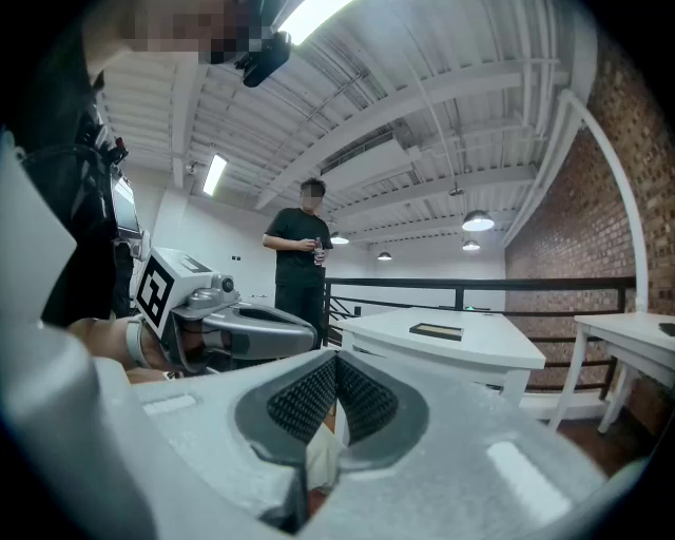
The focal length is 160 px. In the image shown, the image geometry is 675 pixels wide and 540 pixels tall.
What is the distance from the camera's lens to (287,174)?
8.533 feet

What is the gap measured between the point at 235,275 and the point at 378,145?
12.430 feet

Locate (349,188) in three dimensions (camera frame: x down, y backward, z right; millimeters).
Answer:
(-1567, -2836, 188)

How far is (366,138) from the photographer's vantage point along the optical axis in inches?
75.23

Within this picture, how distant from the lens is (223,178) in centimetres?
271.5

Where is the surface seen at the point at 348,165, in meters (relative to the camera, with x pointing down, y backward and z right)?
(-1.595, -2.153, 0.133)

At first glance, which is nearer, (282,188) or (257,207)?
(282,188)

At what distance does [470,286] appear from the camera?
972mm

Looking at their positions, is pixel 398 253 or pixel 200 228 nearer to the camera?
pixel 200 228

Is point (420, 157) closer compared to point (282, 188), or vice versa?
point (420, 157)

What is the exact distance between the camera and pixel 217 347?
0.387ft

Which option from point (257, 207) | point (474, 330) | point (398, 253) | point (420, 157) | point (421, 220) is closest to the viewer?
point (474, 330)

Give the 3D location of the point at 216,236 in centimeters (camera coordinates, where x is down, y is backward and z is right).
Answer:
(-76.9, -307.1, -280.2)

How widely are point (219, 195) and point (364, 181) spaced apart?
10.713 ft

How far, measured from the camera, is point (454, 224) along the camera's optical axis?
396.9cm

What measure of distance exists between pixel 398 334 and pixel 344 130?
236.4 centimetres

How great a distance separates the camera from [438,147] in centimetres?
165.9

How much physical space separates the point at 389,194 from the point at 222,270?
4141 mm

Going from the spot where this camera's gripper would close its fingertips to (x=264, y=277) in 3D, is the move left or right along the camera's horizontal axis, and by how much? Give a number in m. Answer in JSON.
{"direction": "left", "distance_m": 1.915}

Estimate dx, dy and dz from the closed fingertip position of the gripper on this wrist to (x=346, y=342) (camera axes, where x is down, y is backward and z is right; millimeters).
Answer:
(212, -452, 32)

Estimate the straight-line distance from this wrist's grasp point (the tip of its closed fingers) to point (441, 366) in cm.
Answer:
38.9

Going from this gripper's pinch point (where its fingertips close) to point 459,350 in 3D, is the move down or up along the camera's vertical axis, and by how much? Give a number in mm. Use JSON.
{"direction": "down", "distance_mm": 132}

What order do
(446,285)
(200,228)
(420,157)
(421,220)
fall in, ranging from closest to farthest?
(446,285) < (420,157) < (200,228) < (421,220)

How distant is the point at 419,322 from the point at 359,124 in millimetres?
2190

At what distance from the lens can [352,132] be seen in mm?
1610

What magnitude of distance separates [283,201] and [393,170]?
2841mm

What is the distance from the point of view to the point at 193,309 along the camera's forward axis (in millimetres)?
119
